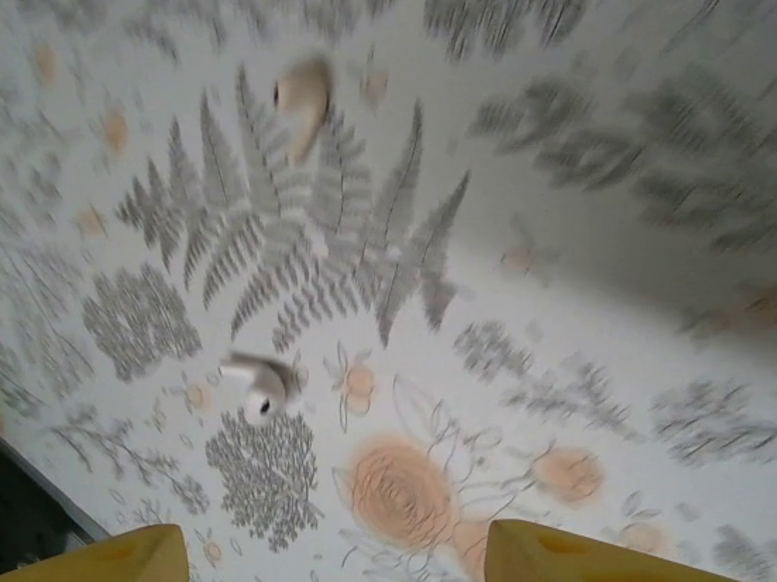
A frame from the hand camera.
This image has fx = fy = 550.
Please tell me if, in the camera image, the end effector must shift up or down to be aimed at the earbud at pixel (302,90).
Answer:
up
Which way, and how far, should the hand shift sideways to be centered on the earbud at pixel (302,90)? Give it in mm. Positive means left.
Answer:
10
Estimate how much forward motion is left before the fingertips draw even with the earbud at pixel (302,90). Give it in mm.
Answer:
140
